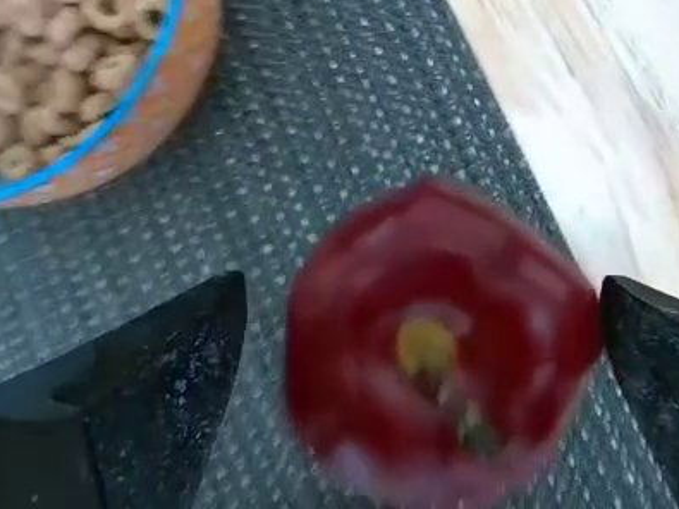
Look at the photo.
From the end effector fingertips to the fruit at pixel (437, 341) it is 1.3 centimeters.
